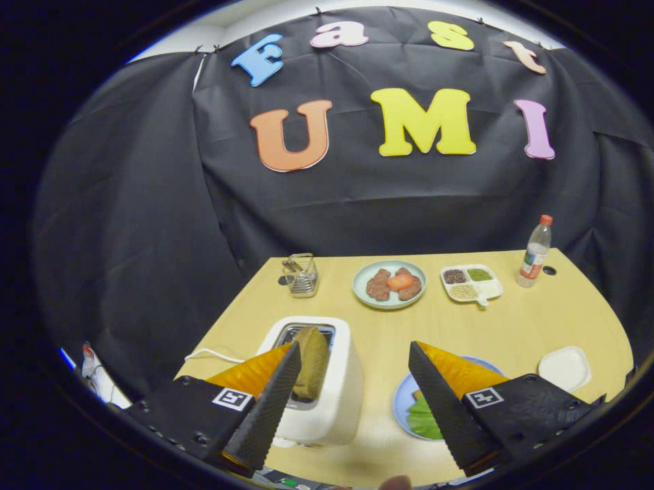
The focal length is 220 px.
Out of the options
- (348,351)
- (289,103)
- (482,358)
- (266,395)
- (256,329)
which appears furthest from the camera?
(289,103)

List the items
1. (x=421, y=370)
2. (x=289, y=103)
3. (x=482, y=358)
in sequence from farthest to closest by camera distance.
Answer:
(x=289, y=103) → (x=482, y=358) → (x=421, y=370)

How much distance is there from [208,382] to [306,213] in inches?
30.98

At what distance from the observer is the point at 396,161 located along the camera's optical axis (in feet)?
2.284

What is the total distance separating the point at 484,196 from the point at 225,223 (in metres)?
1.049

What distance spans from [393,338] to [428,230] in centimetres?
52.2

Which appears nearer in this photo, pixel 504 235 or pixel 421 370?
pixel 421 370

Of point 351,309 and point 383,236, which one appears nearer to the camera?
point 351,309

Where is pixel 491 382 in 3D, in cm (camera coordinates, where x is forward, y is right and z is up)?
(6.2, 7.6, -7.8)

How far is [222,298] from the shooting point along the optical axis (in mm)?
888

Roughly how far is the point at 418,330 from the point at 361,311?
15.1cm

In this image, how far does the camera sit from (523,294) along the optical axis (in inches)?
15.94

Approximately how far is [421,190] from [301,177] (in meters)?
0.440

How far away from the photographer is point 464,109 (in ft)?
1.706

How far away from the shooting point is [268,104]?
67.7 centimetres

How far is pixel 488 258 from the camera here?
59.5 cm

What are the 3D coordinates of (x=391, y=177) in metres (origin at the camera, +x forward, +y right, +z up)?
(0.723, 0.220, 0.278)

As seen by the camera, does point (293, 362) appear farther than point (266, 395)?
Yes

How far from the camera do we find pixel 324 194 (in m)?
0.795

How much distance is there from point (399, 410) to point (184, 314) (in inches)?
33.18

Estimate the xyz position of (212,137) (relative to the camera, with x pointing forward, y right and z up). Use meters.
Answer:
(0.733, -0.512, 0.518)

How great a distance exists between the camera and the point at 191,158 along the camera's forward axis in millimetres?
713

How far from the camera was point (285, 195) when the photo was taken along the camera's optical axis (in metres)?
0.817
